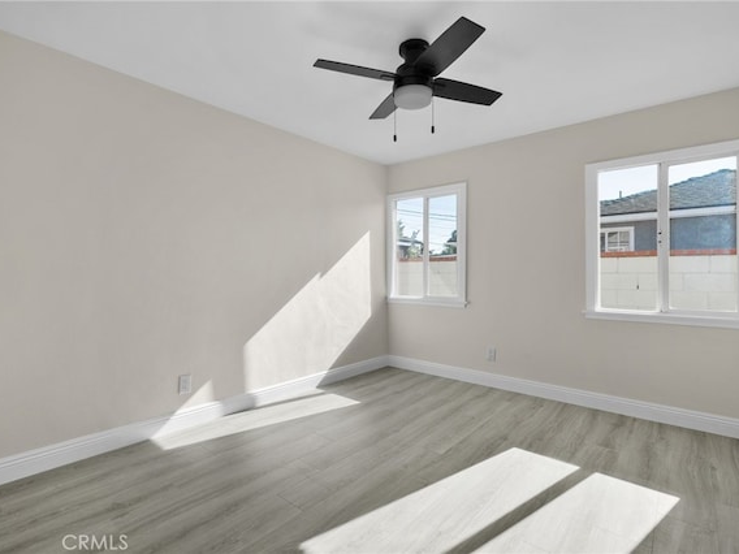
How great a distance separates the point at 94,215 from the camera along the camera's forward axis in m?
2.47

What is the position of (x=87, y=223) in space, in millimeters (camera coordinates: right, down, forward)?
(-1830, -350, 2450)

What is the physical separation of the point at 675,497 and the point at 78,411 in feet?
11.6

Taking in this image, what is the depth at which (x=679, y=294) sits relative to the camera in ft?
10.3

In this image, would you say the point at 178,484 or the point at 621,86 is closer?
the point at 178,484

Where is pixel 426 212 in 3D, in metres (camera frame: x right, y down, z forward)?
(0.67, -0.77, 4.66)

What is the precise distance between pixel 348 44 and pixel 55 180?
197 cm

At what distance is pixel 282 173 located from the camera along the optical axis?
3685mm

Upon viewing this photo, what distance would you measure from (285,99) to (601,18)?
212cm

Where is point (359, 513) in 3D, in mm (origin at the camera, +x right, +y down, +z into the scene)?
(-51, 1195, 1952)

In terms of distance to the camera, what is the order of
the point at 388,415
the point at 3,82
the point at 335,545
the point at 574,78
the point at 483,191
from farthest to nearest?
1. the point at 483,191
2. the point at 388,415
3. the point at 574,78
4. the point at 3,82
5. the point at 335,545

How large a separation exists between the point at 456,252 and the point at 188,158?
285cm

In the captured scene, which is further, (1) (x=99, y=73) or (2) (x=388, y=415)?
(2) (x=388, y=415)

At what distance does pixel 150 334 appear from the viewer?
2.75m

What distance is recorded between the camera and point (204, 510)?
6.41 feet

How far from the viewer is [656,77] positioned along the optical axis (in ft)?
9.02

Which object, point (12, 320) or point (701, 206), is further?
point (701, 206)

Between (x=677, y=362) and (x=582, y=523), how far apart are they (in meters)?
1.93

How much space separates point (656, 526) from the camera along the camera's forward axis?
74.6 inches

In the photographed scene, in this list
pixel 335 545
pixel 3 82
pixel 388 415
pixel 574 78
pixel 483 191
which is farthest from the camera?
pixel 483 191

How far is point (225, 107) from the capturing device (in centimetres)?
315

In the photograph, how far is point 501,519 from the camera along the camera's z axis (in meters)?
1.92

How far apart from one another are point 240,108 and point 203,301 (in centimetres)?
162
